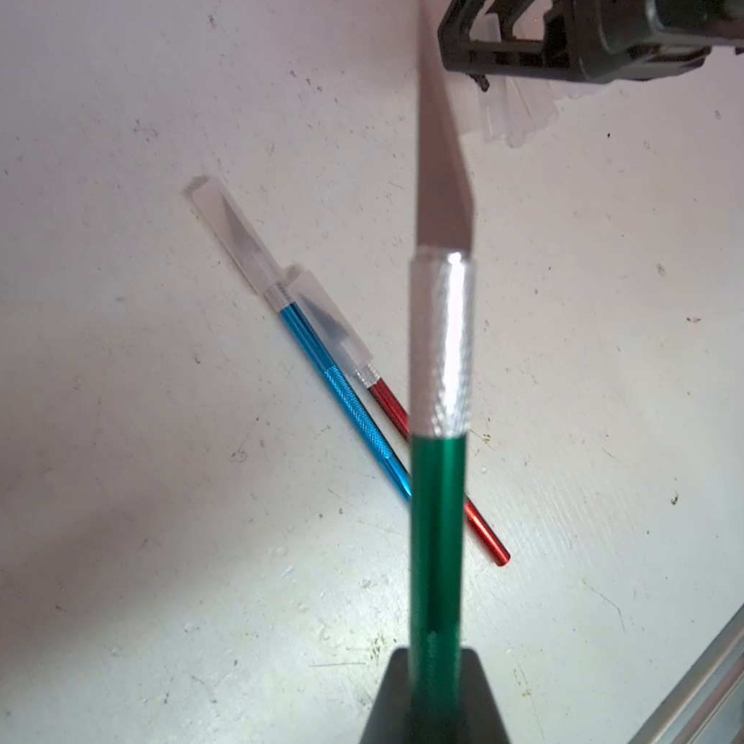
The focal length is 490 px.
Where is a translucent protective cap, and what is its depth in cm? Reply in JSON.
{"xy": [351, 354], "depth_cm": 18.8}
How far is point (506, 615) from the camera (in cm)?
21.4
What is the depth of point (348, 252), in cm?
20.0
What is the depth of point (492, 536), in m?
0.210
